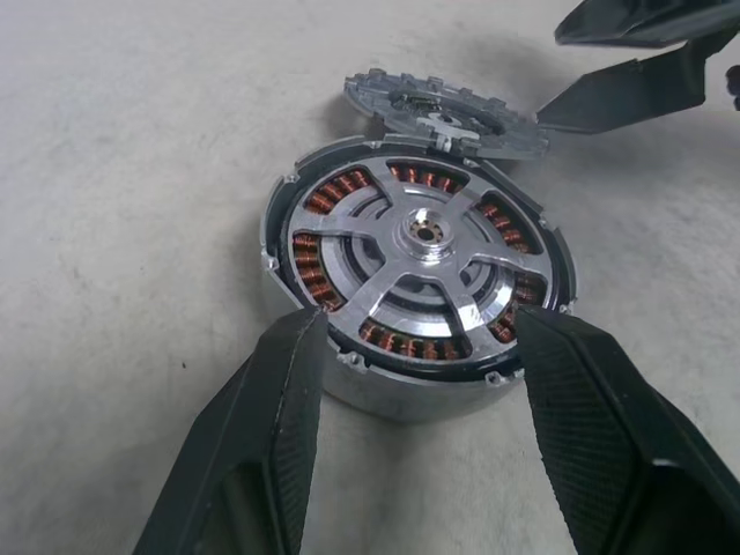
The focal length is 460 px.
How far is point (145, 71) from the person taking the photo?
0.588 feet

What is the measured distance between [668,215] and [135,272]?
0.19 meters

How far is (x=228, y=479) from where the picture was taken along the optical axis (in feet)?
0.18

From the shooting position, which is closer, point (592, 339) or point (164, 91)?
point (592, 339)

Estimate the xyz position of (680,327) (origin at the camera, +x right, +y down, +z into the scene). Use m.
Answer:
(0.100, 0.016, 0.147)

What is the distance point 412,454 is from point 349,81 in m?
0.13

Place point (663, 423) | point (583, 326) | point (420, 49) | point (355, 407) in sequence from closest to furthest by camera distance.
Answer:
point (663, 423), point (583, 326), point (355, 407), point (420, 49)

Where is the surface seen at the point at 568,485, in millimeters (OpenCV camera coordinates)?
(36, 38, 84)

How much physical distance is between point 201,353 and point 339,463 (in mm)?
43

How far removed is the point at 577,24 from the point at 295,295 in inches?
5.54

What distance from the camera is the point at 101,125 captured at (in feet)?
0.52

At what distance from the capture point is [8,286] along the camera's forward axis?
0.12 metres

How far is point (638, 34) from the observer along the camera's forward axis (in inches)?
5.80

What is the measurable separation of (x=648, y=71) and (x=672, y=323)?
0.09 m

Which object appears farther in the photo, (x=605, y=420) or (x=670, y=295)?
(x=670, y=295)

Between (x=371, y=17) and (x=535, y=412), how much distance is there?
0.22 metres

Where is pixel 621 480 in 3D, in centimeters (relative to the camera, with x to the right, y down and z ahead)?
(3.4, 2.7, 6.1)

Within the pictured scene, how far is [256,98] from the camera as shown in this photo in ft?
0.59

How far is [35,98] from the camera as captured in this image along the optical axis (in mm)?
160

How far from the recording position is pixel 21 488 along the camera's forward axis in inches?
3.53

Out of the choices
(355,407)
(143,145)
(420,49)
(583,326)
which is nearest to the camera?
(583,326)

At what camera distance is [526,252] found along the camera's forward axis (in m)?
0.13

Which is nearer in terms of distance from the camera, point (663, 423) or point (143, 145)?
point (663, 423)
